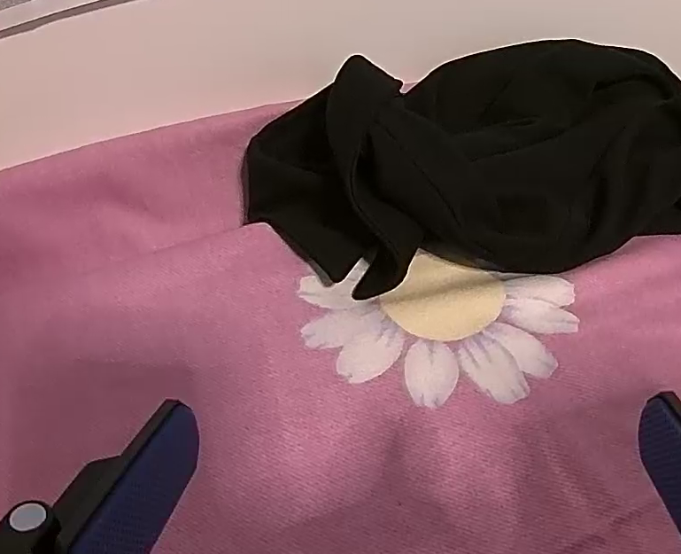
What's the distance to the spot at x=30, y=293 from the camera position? Roughly 0.294m
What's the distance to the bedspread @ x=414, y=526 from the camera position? Roughly 0.174m
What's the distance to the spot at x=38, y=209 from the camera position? Roughly 0.349m
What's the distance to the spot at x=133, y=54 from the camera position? Roughly 0.324m
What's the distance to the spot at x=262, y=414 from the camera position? Roughly 0.221m
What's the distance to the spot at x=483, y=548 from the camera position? Roughly 0.162m
